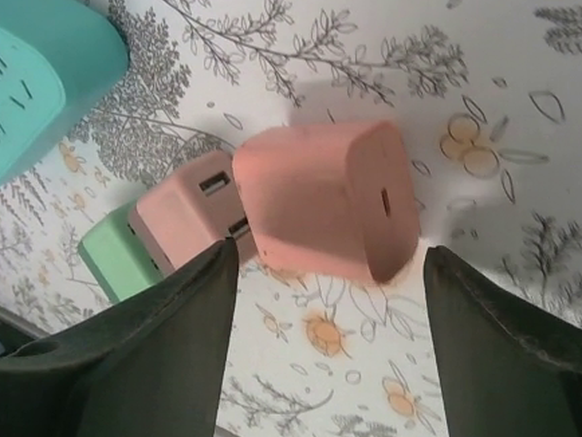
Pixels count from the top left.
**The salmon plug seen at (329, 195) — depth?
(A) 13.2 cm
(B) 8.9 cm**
A

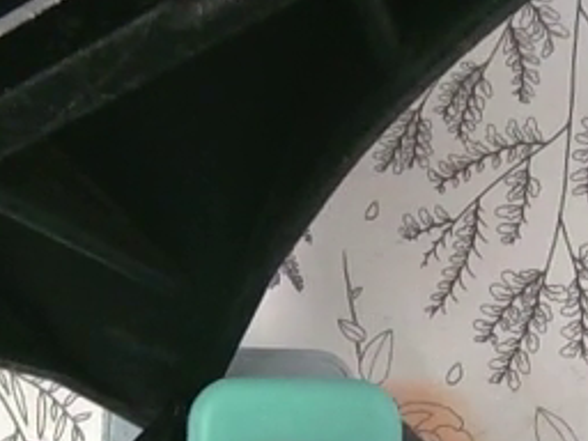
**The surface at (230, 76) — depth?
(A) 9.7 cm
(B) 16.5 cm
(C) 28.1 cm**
A

